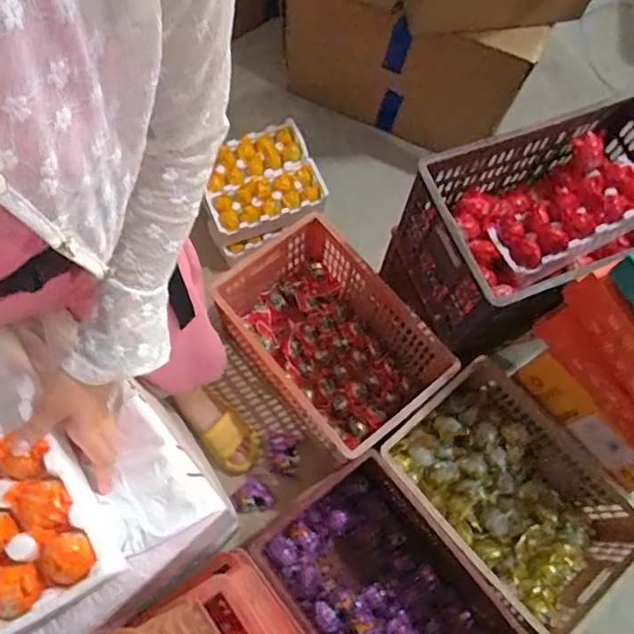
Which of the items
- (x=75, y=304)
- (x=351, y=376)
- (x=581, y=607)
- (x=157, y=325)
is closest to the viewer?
(x=157, y=325)

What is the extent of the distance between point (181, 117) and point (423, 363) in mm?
966

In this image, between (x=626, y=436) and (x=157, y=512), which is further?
(x=626, y=436)

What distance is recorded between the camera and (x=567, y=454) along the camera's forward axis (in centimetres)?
117.4

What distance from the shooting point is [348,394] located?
133.8cm

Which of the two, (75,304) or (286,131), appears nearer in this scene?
(75,304)

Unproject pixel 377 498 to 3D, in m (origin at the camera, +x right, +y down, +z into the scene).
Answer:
(0.133, 0.407, 1.235)

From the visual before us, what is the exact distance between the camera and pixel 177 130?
406mm

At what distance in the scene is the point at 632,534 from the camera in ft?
3.623

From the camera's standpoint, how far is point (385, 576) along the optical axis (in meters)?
1.198

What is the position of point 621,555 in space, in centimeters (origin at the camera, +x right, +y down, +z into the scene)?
(59.4, 46.8, 109.8)

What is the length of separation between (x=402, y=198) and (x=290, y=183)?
33.8 centimetres

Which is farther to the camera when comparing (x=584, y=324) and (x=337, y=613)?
(x=337, y=613)

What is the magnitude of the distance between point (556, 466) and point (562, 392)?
0.220 m

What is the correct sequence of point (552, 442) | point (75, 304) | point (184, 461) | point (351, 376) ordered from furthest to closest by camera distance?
point (351, 376)
point (552, 442)
point (75, 304)
point (184, 461)

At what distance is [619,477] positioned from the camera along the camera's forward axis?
1.088 meters

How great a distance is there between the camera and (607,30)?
1710 mm

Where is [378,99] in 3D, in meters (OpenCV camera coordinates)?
(0.165, -0.588, 1.560)

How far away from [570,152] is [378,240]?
22.02 inches

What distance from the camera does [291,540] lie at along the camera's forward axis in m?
1.198

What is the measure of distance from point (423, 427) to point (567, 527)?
35.7 cm

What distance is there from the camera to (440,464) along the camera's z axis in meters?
1.174

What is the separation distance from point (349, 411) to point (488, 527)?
388mm
